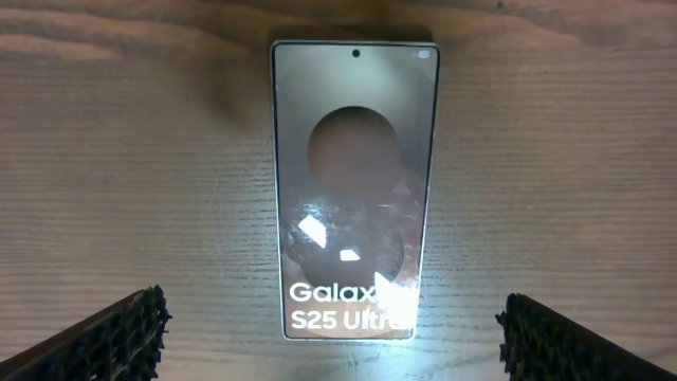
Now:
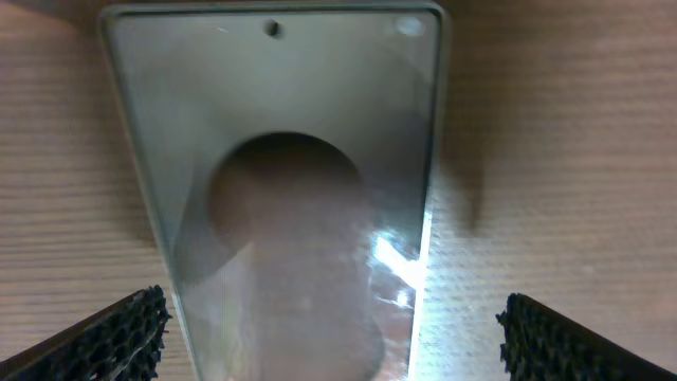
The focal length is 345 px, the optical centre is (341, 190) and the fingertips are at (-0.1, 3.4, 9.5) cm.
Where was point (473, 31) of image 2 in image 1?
[456, 59]
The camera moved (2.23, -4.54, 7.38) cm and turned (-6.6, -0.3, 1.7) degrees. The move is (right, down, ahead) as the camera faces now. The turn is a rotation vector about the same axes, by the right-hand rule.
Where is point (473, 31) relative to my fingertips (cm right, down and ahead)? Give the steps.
Match in image 1: (456, 59)
Lens distortion: small
Without the rotation = (456, 59) rotated by (6.6, 0.3, -1.7) degrees = (459, 7)
Parallax in y = 7 - 31 = -24 px
Pixels from centre = 7 - 190 = -183 px
Depth = (focal length * move down - pixels from centre * move ahead) / parallax = (345 * (-4.54) - (-183) * 7.38) / (-24) = (-1566.3 - (-1350.54)) / (-24) = -215.76 / (-24) = 9.0 cm
Right of the camera = (x - centre x) * depth / focal length = (473 - 341) * 9.0 / 345 = 3.4 cm
Down from the camera = (y - centre y) * depth / focal length = (31 - 190) * 9.0 / 345 = -4.1 cm
Offset = (right, down, depth) - fingertips = (3.4, -4.1, 9.0) - (-0.1, 3.4, 9.5) = (3.5, -7.5, -0.5) cm
Between the fingers? no
